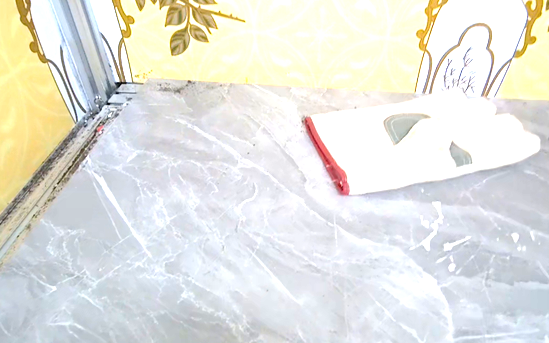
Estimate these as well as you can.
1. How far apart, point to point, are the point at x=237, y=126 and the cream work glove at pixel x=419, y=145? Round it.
Approximately 21 cm.
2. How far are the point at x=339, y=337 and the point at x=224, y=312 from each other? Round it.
Approximately 8 cm.
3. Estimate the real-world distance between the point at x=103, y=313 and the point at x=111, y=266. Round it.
Approximately 4 cm.
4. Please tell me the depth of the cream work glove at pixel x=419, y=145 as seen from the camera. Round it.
Approximately 37 cm.
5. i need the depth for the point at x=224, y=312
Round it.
Approximately 26 cm.
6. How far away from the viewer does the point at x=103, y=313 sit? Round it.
Approximately 26 cm.
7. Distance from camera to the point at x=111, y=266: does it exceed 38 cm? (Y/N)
N.
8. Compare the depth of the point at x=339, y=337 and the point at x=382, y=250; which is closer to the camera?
The point at x=339, y=337.
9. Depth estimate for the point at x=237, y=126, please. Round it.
Approximately 43 cm.
